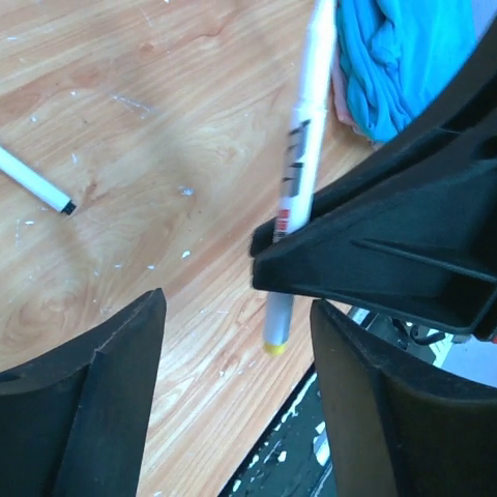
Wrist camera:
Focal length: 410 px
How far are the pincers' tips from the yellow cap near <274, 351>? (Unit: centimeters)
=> ~3.0 cm
